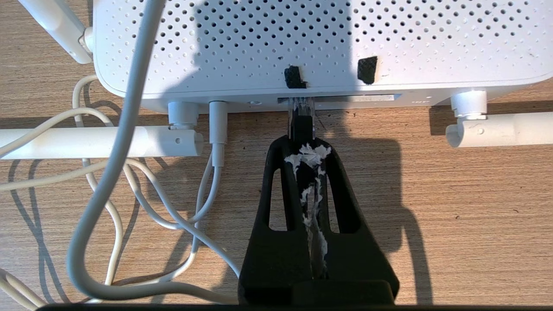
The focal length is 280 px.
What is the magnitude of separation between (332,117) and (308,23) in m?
0.051

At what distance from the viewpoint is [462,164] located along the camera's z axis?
5.75 inches

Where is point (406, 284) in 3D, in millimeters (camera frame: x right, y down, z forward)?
(66, 65, 144)

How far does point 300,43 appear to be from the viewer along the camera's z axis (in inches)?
4.52

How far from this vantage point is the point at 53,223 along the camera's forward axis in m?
0.154

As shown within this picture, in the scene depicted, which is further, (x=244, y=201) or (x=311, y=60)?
(x=244, y=201)

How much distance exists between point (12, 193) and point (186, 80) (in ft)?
0.421

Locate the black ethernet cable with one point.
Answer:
(300, 113)

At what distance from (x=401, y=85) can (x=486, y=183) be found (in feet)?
0.257

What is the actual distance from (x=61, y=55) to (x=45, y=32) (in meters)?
0.017

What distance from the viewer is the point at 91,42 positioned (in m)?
0.127

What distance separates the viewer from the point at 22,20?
0.526ft

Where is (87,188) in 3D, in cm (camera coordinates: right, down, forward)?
(-10.5, 1.6, 15.4)

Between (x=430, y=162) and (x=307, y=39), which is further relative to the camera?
(x=430, y=162)

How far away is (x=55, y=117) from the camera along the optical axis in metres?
0.129

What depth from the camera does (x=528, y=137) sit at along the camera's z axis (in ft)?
0.398

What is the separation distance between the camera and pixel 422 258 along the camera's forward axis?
0.474 ft

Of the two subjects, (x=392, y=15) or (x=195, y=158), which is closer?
(x=392, y=15)
